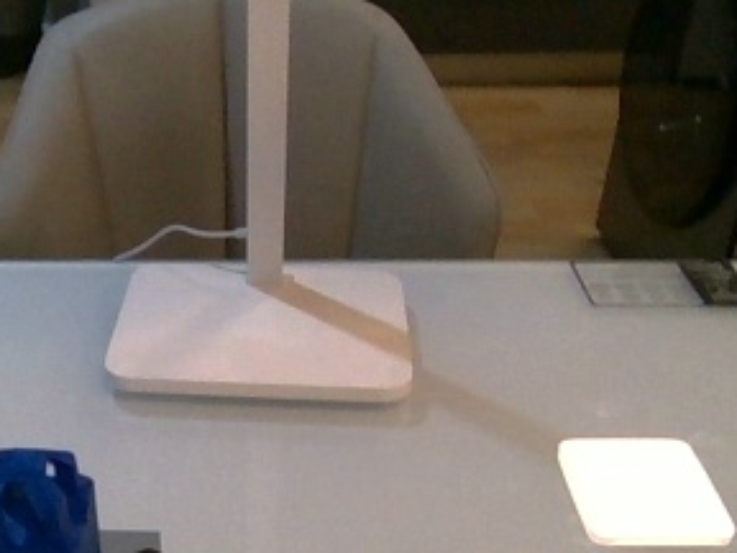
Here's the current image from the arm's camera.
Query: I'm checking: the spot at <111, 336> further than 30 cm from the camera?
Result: Yes.
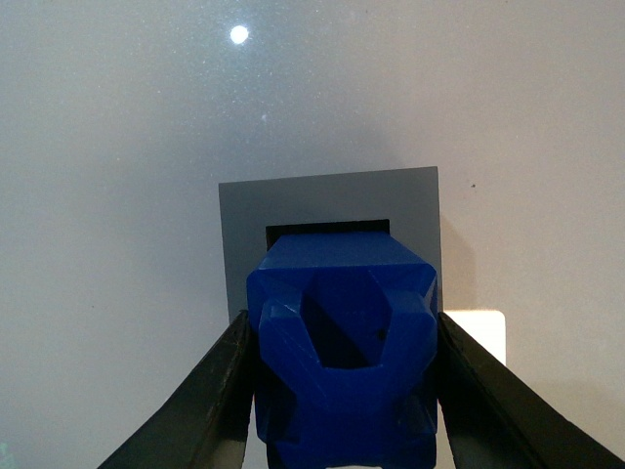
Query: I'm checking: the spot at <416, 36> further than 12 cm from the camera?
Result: Yes.
